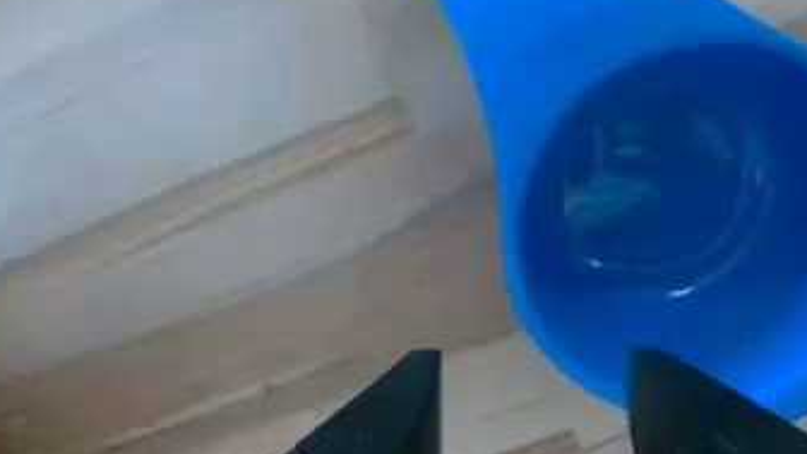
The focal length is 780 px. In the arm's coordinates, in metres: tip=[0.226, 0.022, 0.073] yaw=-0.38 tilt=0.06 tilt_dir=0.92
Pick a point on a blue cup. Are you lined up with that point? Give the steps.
Blue cup: at (700, 150)
Going straight down, the gripper lands at: (509, 229)
Offset right in the picture: about 0.042 m
Offset up in the picture: about 0.021 m
Picture right, in the arm's axes = (cos(yaw), sin(yaw)) = (cos(-0.38), sin(-0.38)) = (0.929, -0.371)
Picture up, in the arm's axes = (-sin(yaw), cos(yaw)) = (0.371, 0.929)
Move = offset right * picture right + offset up * picture up = 0.042 * (0.929, -0.371) + 0.021 * (0.371, 0.929) = (0.047, 0.004) m
Target = tip + move = (0.226, 0.022) + (0.047, 0.004) = (0.273, 0.026) m
Length of the move = sqrt(0.047^2 + 0.004^2) = 0.047 m
Lined up (within 0.02 m)? 0.047 >= 0.02, so no
